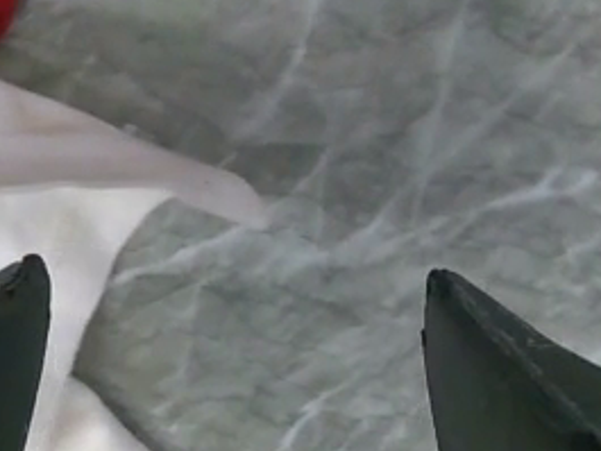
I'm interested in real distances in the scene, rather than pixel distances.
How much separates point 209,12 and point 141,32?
1.5 cm

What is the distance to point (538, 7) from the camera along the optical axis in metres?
0.19

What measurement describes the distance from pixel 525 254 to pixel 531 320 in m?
0.02

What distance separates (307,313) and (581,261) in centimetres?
7.0

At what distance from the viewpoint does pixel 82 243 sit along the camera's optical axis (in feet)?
0.65

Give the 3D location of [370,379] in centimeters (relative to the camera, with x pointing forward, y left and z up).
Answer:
(23.3, -1.8, -4.0)

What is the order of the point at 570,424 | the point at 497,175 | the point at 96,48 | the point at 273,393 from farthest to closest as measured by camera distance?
the point at 273,393
the point at 497,175
the point at 96,48
the point at 570,424

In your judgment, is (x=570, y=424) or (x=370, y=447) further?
(x=370, y=447)

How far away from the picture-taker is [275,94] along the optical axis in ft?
0.64

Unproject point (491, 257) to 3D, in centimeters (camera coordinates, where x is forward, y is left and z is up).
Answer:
(22.0, -4.7, -0.8)

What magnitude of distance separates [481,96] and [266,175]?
52mm

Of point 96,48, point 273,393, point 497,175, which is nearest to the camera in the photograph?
point 96,48

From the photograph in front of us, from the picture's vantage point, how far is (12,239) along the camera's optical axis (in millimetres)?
180

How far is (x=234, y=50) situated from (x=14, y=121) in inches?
2.04

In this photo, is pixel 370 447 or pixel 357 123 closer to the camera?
pixel 357 123

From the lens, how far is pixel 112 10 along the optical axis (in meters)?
0.18

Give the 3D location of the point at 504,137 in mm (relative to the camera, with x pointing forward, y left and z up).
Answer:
(206, -47, 21)

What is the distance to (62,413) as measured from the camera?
214mm

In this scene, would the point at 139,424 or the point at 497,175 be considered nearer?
the point at 497,175

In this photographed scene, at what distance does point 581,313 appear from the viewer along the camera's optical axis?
23.1 centimetres

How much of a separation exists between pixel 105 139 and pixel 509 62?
0.09 m

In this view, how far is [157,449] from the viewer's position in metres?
0.24

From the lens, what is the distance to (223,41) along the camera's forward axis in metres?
0.19
